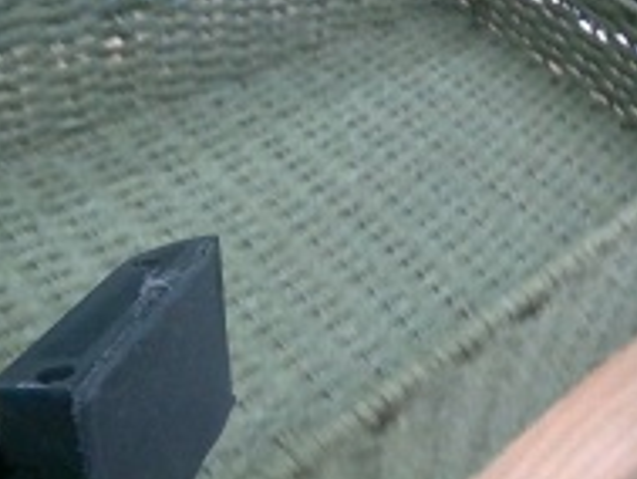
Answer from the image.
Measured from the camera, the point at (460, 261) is 342 mm away.
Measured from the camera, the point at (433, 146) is 398 mm away.
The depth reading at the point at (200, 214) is 350 mm.
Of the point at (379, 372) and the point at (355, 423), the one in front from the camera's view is the point at (355, 423).
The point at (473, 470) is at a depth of 252 mm.
